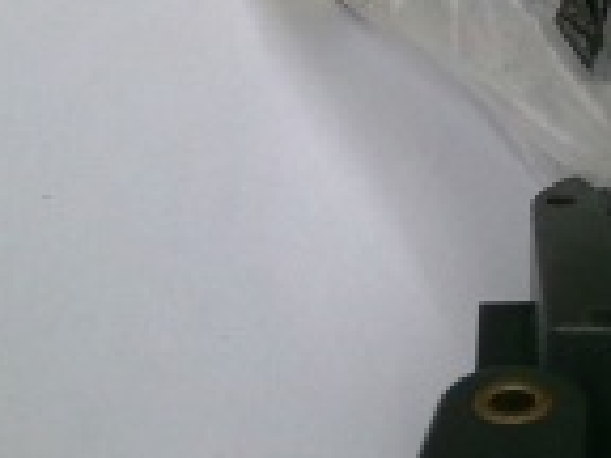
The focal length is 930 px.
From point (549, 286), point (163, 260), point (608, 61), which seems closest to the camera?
point (549, 286)

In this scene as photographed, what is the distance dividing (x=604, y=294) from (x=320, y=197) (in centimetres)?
6.3

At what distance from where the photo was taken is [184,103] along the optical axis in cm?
14.7

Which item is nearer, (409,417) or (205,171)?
(409,417)

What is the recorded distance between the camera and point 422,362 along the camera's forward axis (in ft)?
0.39

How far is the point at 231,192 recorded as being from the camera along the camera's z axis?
13.8 cm

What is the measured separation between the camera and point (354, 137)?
135 mm

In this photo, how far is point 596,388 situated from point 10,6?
128 mm

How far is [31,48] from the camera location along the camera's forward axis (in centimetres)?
16.1

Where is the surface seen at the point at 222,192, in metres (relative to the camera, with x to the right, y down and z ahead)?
(-0.011, -0.005, 0.139)

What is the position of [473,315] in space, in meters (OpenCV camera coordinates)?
(0.022, 0.011, 0.119)

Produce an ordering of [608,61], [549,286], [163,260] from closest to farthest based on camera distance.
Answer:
[549,286] → [608,61] → [163,260]

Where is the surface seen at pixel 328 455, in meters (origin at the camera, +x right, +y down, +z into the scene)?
(0.003, 0.028, 0.119)

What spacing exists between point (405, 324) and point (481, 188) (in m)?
0.02

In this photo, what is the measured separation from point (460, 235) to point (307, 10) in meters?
0.05

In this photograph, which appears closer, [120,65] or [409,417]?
[409,417]

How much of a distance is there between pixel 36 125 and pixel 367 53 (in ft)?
0.17

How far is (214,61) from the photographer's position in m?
0.15

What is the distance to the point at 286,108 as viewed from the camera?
0.14 meters

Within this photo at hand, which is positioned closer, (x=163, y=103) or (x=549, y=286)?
(x=549, y=286)

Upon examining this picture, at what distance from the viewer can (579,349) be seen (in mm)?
72

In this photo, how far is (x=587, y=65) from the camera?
0.341ft
